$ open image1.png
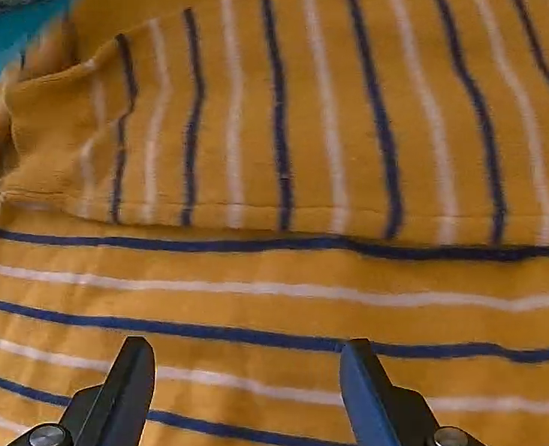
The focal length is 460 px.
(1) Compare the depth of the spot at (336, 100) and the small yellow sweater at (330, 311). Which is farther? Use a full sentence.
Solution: Ranking the spot at (336, 100) and the small yellow sweater at (330, 311) by depth, the farther comes out as the spot at (336, 100).
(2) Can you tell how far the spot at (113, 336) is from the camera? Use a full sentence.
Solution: The spot at (113, 336) is at a depth of 19.1 centimetres.
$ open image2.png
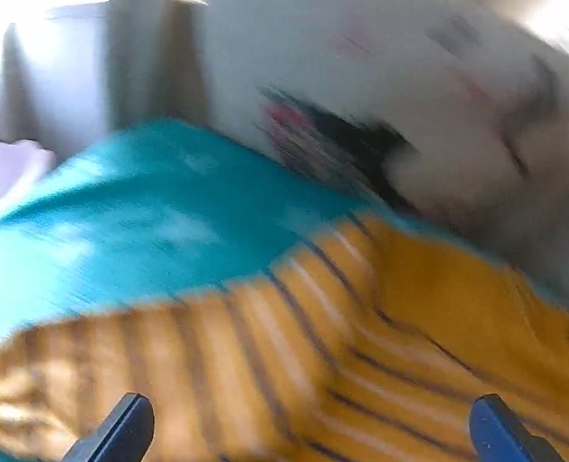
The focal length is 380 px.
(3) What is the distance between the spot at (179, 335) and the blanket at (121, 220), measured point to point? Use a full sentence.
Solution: The straight-line distance between the spot at (179, 335) and the blanket at (121, 220) is 14.9 centimetres.
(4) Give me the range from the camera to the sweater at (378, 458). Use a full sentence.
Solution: Seen from the camera, the sweater at (378, 458) lies at a depth of 20.5 centimetres.
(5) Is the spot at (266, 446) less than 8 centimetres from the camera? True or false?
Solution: false
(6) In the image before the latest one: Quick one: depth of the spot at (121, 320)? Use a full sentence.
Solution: Looking through the camera, the spot at (121, 320) is about 19.3 centimetres away.
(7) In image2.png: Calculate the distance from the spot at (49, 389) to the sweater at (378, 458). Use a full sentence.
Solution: The direct distance between the spot at (49, 389) and the sweater at (378, 458) works out to 23.2 centimetres.
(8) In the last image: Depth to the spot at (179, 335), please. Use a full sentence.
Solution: Relative to the camera, the spot at (179, 335) sits at a depth of 25.7 centimetres.
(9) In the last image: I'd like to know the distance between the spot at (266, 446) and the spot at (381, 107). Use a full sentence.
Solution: The actual distance between the spot at (266, 446) and the spot at (381, 107) is close to 26.4 centimetres.
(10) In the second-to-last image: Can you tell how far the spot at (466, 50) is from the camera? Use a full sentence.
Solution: The spot at (466, 50) appears at a camera distance of 19.1 centimetres.
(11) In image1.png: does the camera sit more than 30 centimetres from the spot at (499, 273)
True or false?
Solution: false
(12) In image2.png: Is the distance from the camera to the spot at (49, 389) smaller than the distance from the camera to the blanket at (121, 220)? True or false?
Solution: true
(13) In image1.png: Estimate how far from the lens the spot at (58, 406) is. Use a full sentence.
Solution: The spot at (58, 406) sits 18.5 centimetres from the camera.
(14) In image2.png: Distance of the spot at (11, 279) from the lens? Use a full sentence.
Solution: The estimated depth of the spot at (11, 279) from the camera is 27.6 centimetres.
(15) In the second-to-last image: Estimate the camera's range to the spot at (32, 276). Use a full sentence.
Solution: In camera coordinates, the spot at (32, 276) has a depth of 21.7 centimetres.
